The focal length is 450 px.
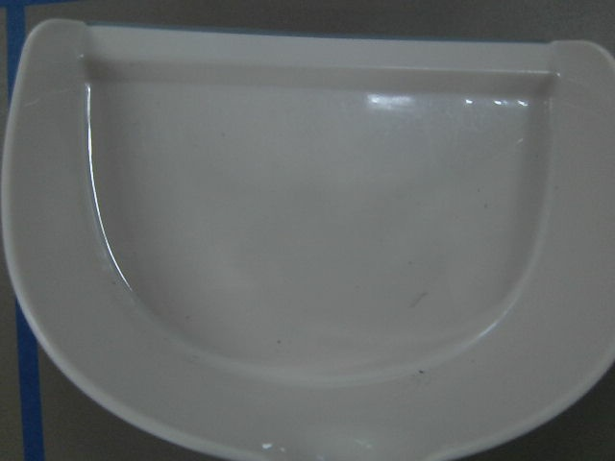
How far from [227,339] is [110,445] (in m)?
0.089

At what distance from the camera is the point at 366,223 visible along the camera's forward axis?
220 mm

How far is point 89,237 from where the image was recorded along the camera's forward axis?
0.697 feet

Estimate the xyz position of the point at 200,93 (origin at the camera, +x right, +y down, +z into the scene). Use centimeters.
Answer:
(-5.3, -6.9, 22.2)

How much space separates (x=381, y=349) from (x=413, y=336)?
1.7 cm

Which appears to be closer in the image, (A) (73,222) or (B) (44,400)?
(A) (73,222)

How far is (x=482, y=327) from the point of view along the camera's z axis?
216 mm

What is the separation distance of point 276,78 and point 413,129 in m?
0.073

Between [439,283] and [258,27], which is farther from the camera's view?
[258,27]

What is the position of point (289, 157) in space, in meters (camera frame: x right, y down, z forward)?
(-0.009, -0.038, 0.221)

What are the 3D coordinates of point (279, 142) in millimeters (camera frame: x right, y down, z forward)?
(-14, -45, 222)

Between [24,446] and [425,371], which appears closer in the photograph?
[425,371]

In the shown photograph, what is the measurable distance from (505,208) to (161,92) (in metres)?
0.180

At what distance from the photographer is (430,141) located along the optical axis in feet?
0.736

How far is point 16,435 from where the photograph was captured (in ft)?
0.750

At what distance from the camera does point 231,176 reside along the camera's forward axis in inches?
8.64

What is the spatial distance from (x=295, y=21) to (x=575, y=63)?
0.145m

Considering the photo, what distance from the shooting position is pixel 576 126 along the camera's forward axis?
22.1 centimetres

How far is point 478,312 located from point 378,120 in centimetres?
10.7

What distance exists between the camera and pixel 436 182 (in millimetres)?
222

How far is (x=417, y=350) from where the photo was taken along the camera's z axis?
211 millimetres
